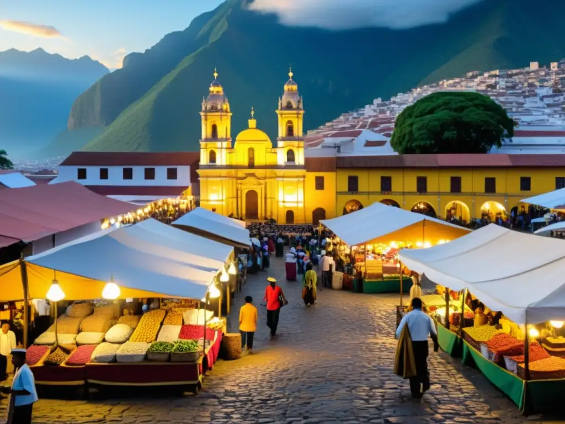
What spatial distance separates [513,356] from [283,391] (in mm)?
3119

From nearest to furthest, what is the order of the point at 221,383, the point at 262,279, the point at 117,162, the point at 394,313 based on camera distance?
1. the point at 221,383
2. the point at 394,313
3. the point at 262,279
4. the point at 117,162

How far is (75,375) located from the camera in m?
8.51

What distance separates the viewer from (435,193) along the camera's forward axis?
4409cm

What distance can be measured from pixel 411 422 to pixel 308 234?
85.3ft

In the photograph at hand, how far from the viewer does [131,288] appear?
8992mm

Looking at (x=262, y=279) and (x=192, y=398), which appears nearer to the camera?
(x=192, y=398)

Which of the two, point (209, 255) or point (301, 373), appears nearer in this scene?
point (301, 373)

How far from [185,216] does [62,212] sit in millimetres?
4059

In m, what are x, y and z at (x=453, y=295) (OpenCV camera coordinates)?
(3.58, 1.74, 13.31)

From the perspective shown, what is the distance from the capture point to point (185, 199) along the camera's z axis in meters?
51.3

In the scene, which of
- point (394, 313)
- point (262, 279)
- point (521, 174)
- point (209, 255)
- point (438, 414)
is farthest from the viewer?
point (521, 174)

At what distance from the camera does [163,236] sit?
12.3 m

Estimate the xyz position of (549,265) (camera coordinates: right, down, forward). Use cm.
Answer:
(362, 72, 860)

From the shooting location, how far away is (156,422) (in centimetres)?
739

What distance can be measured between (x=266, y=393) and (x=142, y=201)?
3408 centimetres

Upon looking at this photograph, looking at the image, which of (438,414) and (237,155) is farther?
(237,155)

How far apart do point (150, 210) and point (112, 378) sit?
30050mm

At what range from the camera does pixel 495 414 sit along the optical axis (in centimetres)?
757

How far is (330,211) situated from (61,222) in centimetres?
2978

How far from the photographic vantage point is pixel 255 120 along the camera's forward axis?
53.0 meters

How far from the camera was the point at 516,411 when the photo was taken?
770cm

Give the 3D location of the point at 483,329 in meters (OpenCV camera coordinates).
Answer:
(3.20, 1.88, 10.15)
